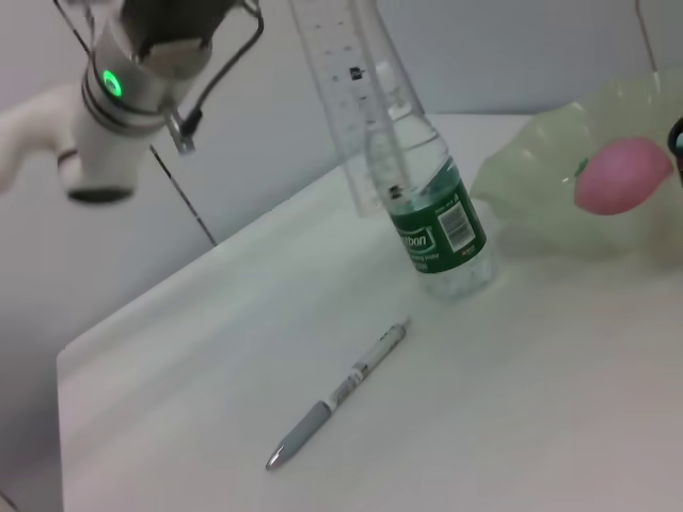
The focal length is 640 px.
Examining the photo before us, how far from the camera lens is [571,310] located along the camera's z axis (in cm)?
41.4

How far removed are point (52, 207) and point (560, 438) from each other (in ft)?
2.214

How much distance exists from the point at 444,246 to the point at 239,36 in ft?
1.668

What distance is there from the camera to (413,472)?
1.184 feet

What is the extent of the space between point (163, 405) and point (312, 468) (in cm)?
21.4

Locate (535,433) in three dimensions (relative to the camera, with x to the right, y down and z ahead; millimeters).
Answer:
(98, 93, 343)

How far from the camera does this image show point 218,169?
2.870 ft

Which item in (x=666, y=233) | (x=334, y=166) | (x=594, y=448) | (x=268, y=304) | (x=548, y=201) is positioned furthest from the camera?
(x=334, y=166)

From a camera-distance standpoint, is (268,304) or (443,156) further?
(268,304)

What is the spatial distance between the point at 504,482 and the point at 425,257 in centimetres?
18.6

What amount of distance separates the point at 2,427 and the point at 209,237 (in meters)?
0.351

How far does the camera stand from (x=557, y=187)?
531 millimetres

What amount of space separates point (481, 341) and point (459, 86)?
1.597ft

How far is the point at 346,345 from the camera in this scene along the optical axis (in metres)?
0.506

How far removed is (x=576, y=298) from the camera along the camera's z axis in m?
0.422

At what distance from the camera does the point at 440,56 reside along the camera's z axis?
0.823 meters

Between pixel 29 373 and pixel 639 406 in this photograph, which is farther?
pixel 29 373

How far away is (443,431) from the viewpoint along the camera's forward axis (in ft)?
1.236

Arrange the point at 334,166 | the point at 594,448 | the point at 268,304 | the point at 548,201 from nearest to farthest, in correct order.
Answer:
the point at 594,448
the point at 548,201
the point at 268,304
the point at 334,166

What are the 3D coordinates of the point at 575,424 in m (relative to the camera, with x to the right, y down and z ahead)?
(0.117, 0.086, 0.336)

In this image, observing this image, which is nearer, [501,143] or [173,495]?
[173,495]

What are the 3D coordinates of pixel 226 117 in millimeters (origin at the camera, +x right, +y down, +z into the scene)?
(-161, -185, 858)

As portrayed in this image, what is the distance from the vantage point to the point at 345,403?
44.4cm
